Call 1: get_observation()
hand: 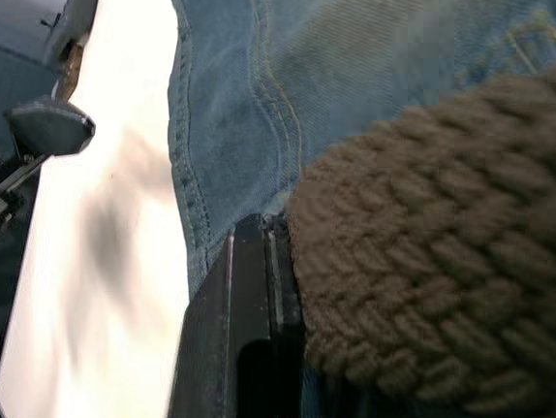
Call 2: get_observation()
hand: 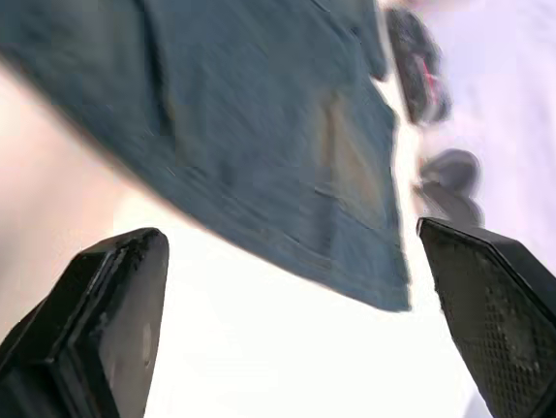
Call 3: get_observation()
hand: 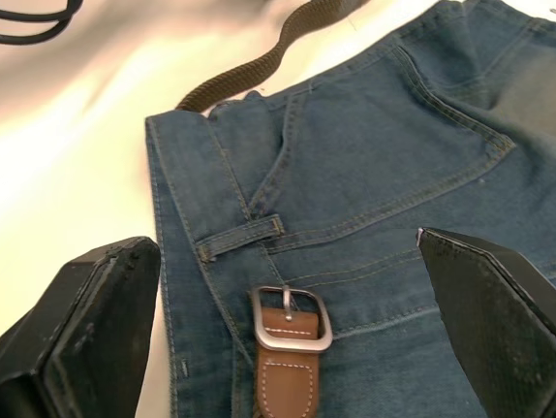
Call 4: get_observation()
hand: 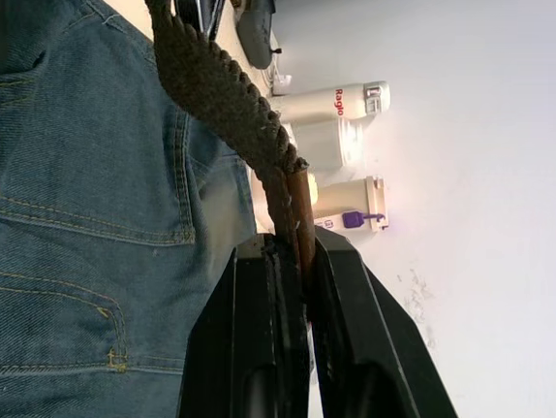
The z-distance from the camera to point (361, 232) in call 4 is 0.652 m.
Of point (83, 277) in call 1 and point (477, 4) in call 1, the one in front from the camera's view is point (477, 4) in call 1.
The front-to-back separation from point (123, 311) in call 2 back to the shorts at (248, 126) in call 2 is 0.178 m.
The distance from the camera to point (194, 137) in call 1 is 0.196 m.
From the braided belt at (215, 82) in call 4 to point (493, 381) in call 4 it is 0.623 m.
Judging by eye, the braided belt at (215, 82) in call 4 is 0.092 m from the camera.
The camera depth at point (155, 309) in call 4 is 0.270 m.
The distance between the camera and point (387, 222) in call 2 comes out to 0.453 m.
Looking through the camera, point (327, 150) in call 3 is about 0.290 m away.
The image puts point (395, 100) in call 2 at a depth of 0.624 m.
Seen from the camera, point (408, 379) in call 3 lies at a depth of 0.204 m.
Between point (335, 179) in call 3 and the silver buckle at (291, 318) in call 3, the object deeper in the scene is point (335, 179) in call 3.
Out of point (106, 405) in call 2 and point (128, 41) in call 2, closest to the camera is point (106, 405) in call 2.
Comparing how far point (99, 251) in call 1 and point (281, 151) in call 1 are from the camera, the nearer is point (281, 151) in call 1.
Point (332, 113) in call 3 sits 0.313 m from the camera.
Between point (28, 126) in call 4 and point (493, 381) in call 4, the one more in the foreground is point (28, 126) in call 4.
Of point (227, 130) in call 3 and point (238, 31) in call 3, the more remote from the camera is point (238, 31) in call 3.
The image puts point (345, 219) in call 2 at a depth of 0.349 m.
